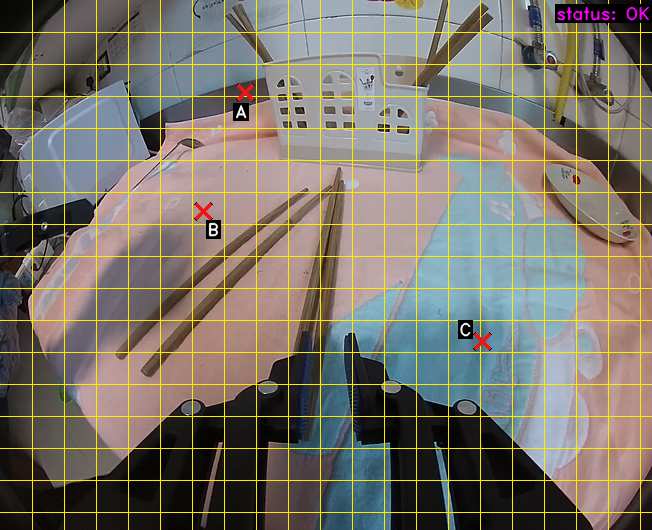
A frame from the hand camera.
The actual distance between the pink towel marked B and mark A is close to 30.0 centimeters.
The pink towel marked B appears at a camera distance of 25.6 centimeters.
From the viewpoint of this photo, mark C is 13.2 centimeters away.
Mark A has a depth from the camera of 36.6 centimeters.
